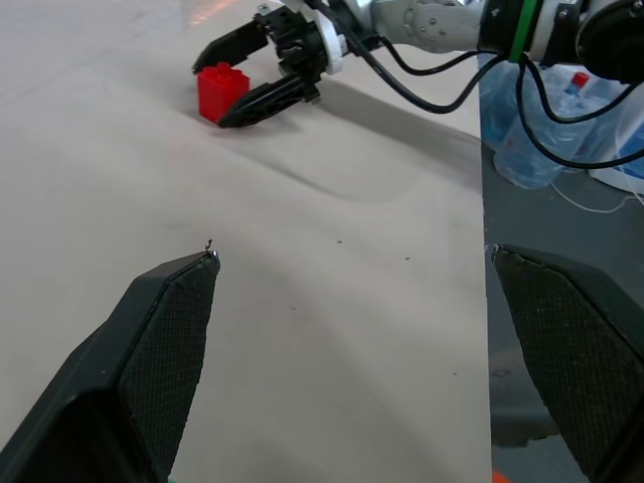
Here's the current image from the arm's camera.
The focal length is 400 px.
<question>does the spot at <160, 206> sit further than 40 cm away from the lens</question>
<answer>no</answer>
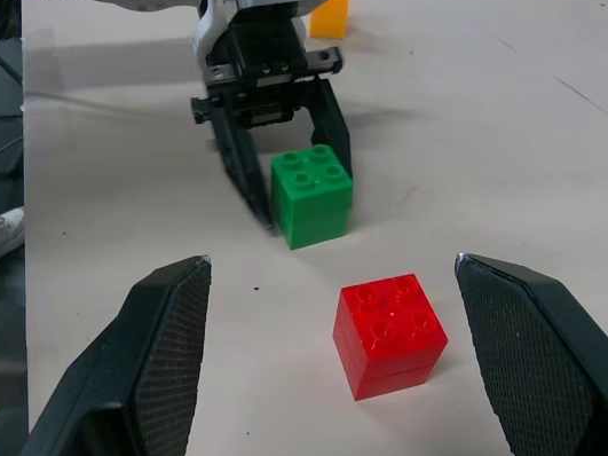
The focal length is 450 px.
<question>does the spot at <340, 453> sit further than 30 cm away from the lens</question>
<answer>no</answer>
